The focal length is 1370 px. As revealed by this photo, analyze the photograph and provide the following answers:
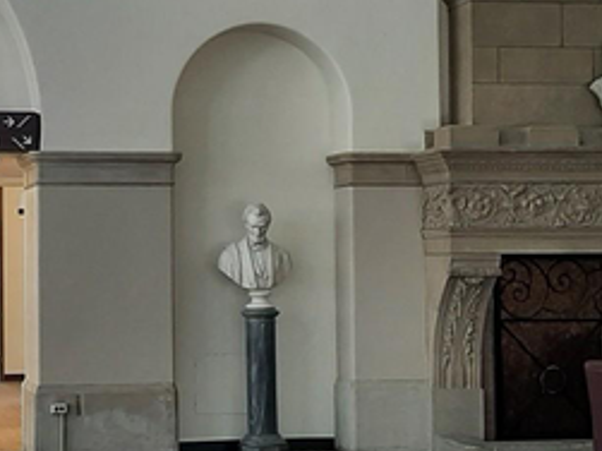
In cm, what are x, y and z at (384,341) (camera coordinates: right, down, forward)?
(60, 85, 1010)

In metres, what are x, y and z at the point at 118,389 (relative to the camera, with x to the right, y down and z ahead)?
(-1.26, 1.15, 9.47)

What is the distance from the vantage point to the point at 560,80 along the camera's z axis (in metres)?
10.4

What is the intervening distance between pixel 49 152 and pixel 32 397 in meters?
1.70

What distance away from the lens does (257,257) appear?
9678 mm

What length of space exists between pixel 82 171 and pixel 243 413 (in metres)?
2.14

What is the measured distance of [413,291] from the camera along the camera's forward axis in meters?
10.2

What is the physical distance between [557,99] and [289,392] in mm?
2891

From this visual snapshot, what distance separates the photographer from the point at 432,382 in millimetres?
10137

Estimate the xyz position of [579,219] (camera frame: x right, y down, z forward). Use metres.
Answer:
(1.93, -0.04, 10.00)

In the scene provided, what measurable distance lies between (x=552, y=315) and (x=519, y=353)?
15.2 inches

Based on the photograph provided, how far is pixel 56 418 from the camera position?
9.32m

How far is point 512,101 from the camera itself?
10.3 m

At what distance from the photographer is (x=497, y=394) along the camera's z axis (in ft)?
34.2

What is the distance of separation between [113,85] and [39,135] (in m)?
0.64

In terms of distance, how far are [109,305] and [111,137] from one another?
118 centimetres

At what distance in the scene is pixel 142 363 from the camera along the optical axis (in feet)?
31.3

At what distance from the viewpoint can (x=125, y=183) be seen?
31.3ft
